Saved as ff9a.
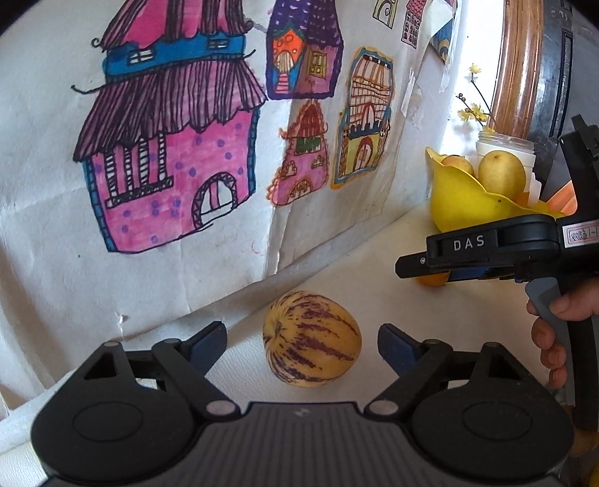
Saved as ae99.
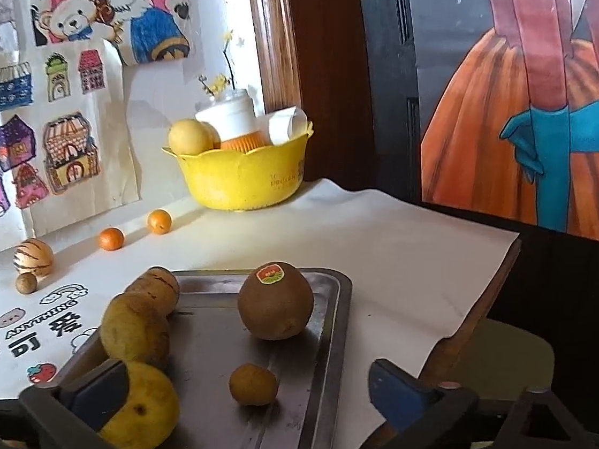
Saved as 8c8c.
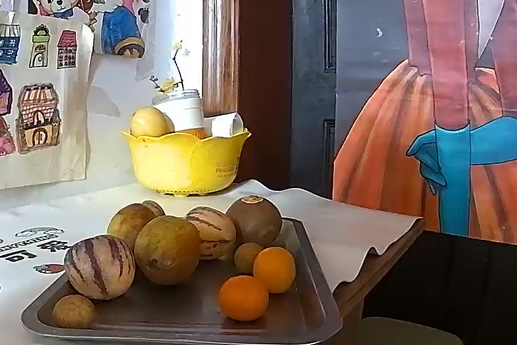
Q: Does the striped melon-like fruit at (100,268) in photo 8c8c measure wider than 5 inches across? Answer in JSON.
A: {"result": false}
